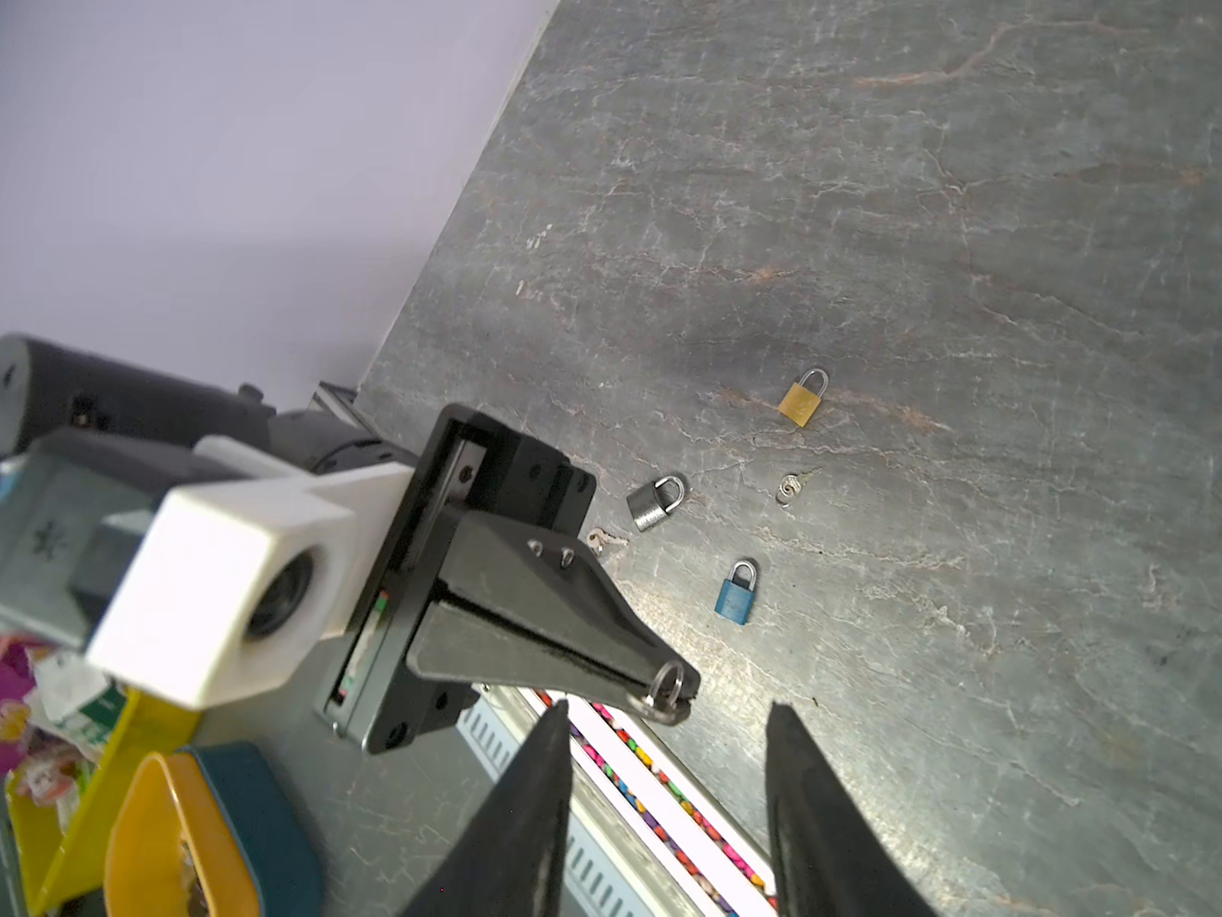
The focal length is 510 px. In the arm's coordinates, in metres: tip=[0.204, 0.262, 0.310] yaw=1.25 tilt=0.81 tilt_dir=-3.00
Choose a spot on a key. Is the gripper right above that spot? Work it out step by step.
Key: pixel (664, 698)
Where the gripper would land: (846, 617)
Error right in the image ≈ -0.022 m
Error up in the image ≈ -0.004 m
Image right, in the arm's axes = (cos(yaw), sin(yaw)) = (cos(1.25), sin(1.25)) = (0.315, 0.949)
Image up, in the arm's axes = (-sin(yaw), cos(yaw)) = (-0.949, 0.315)
Move = error right · image right + error up · image up = -0.022 · (0.315, 0.949) + (-0.004) · (-0.949, 0.315) = (-0.003, -0.022) m
Goal = tip + move = (0.204, 0.262) + (-0.003, -0.022) = (0.201, 0.240) m
Distance to move = √((-0.003)² + (-0.022)²) = 0.022 m
Lined up (within 0.02 m)? 0.022 ≥ 0.02, so no
